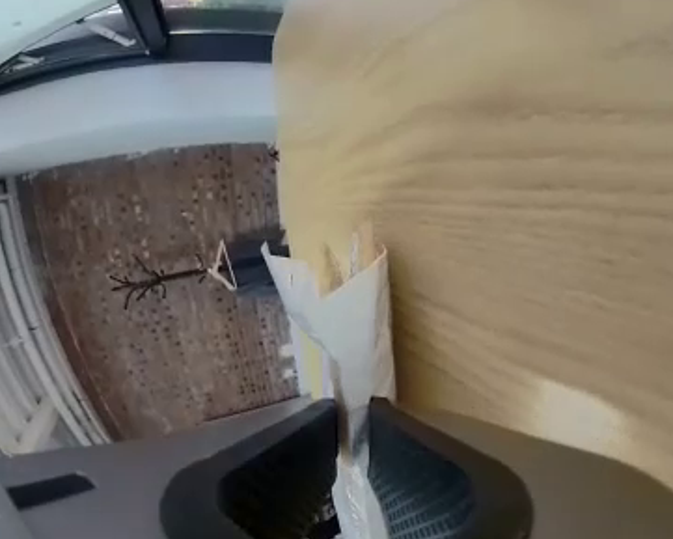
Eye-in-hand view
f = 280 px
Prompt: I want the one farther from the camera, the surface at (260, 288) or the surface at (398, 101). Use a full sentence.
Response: Of the surface at (260, 288) and the surface at (398, 101), the more distant from the viewpoint is the surface at (260, 288).

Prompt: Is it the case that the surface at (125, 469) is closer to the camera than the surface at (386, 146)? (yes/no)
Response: No

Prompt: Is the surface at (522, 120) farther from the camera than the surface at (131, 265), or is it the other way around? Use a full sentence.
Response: Comparing how far the surface at (522, 120) and the surface at (131, 265) are from the camera, the farther is the surface at (131, 265).

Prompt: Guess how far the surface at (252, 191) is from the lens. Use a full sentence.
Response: The surface at (252, 191) is at a depth of 252 centimeters.

